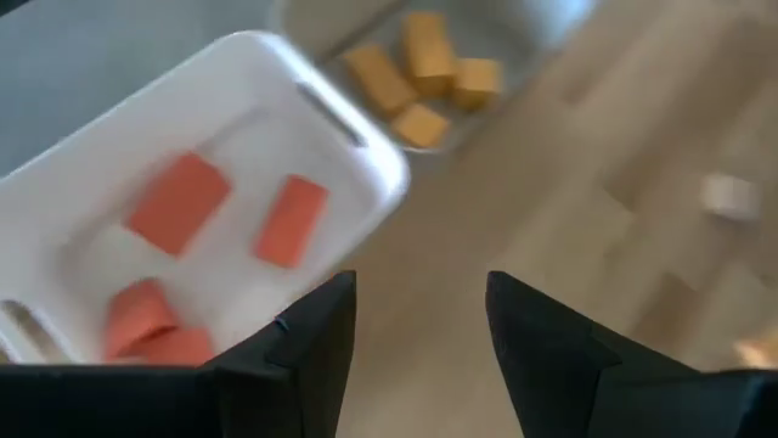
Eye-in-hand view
**Question:** If a robot misplaced the small pale block at column 419, row 125 onto the red block at column 187, row 192's location, which direction in the image fixes it, left or right?
**Answer:** Right

**Question:** If the image is read out row by row starting from the top, is the red block at column 187, row 192 reached before the small pale block at column 419, row 125?
**Answer:** No

**Question:** In a list sorted by decreasing x-coordinate, would an object exactly at the image centre come before or after the red block at column 187, row 192?
**Answer:** Before

**Question:** In pixel coordinates where y counts downward from the top row, which of the red block at column 187, row 192 or the small pale block at column 419, row 125 has the larger y value?
**Answer:** The red block

